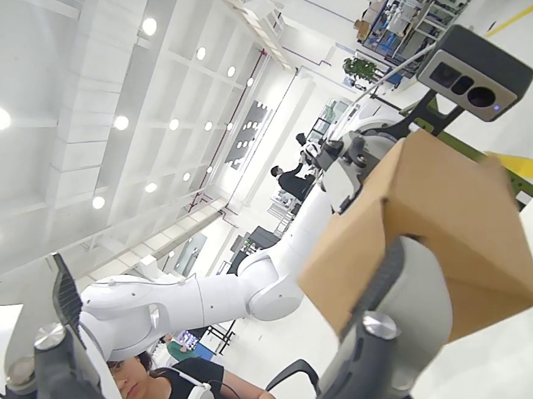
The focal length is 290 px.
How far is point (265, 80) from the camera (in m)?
5.592
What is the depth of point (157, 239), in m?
6.033
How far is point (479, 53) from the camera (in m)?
0.182
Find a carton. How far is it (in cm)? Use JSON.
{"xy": [424, 190], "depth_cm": 14.0}
